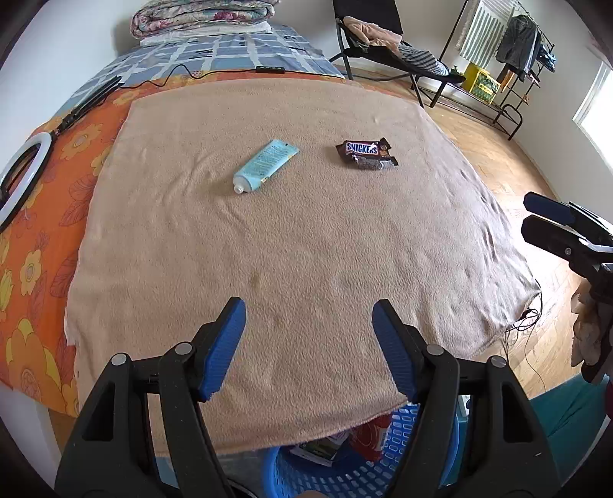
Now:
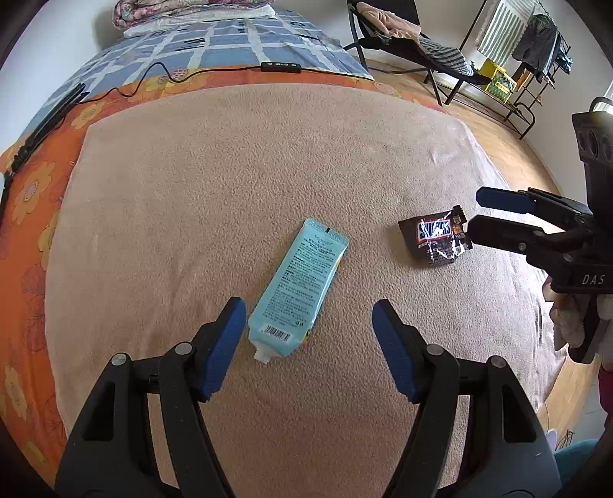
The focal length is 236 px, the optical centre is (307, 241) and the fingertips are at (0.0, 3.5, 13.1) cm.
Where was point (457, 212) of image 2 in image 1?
[384, 142]
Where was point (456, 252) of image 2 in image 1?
[381, 163]
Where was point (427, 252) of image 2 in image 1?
[352, 156]
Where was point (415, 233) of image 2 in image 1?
[345, 148]
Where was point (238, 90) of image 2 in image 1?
[239, 82]
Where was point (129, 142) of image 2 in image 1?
[167, 108]
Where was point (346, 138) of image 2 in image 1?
[308, 107]
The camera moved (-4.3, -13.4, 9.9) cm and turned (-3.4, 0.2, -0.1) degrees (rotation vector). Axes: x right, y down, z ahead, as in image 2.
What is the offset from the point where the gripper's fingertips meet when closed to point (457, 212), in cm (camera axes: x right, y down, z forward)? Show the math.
Match in image 1: (384, 142)
Lens distortion: too large to triangulate
Estimated depth ≈ 20.7 cm
Right of the camera ≈ 15.5 cm
Down from the camera ≈ -3.1 cm
Offset = (right, down, depth) - fingertips = (15.5, -3.1, 20.7) - (0.0, 3.5, 13.1) = (15.5, -6.6, 7.6) cm
Between the fingers? no
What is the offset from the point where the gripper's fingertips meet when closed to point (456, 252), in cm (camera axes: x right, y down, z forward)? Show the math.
Match in image 1: (381, 163)
Lens distortion: too large to triangulate
Estimated depth ≈ 19.3 cm
Right of the camera ≈ 14.2 cm
Down from the camera ≈ 1.0 cm
Offset = (right, down, depth) - fingertips = (14.2, 1.0, 19.3) - (0.0, 3.5, 13.1) = (14.2, -2.5, 6.2) cm
Between the fingers? no
